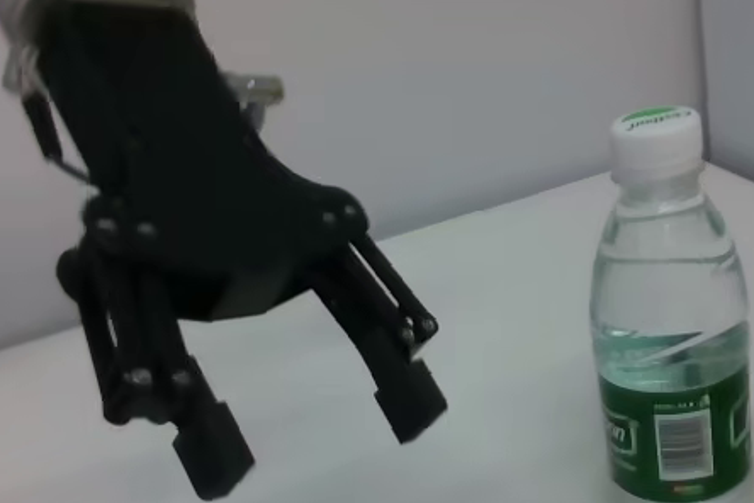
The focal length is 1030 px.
- Verify: width of the cap near (658,141) > 2 centimetres?
- yes
